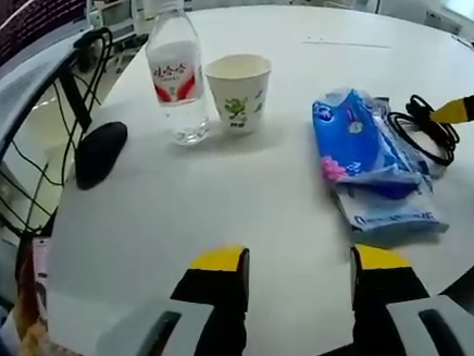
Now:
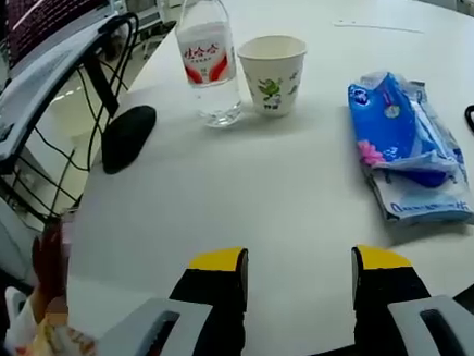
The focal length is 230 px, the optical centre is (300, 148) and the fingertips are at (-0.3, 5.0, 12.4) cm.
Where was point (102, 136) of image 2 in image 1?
[76, 151]
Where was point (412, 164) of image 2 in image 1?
[375, 177]
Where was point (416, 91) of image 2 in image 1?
[381, 107]
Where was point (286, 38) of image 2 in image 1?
[252, 57]
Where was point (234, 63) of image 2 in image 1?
[201, 82]
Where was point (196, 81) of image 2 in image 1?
[164, 99]
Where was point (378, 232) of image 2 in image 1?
[344, 244]
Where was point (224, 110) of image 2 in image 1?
[192, 128]
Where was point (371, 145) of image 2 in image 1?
[333, 160]
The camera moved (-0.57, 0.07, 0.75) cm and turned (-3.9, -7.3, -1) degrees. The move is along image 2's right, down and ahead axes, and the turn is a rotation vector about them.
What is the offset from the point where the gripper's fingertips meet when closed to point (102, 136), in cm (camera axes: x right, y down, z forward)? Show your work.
In image 1: (76, 151)
Lens distortion: too large to triangulate
Estimated depth ≈ 20.3 cm
Right of the camera ≈ -24.1 cm
Down from the camera ≈ -1.5 cm
From the fingertips = (right, down, depth) - fingertips = (-24.1, -1.5, 20.3) - (-0.3, 5.0, 12.4) = (-23.8, -6.5, 7.9) cm
Is that point where the fingertips would close? no
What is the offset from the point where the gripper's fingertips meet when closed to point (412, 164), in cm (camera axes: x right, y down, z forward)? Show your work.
In image 1: (375, 177)
Lens distortion: too large to triangulate
Estimated depth ≈ 18.4 cm
Right of the camera ≈ 9.9 cm
Down from the camera ≈ 1.4 cm
From the fingertips = (right, down, depth) - fingertips = (9.9, 1.4, 18.4) - (-0.3, 5.0, 12.4) = (10.2, -3.6, 6.0) cm
Is that point where the fingertips would close? no
